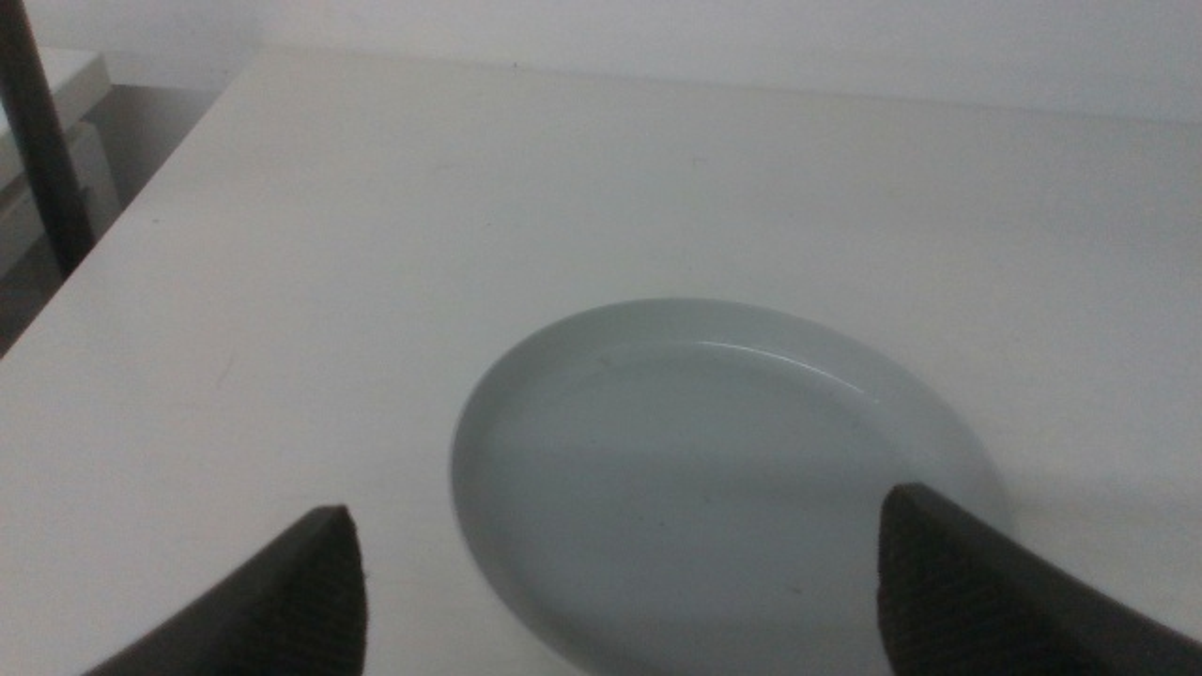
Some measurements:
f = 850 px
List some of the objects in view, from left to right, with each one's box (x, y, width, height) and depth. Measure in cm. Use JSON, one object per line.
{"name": "black metal pole", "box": [0, 0, 94, 278], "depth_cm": 36.0}
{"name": "gray oval plate", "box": [453, 299, 554, 377], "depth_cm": 29.2}

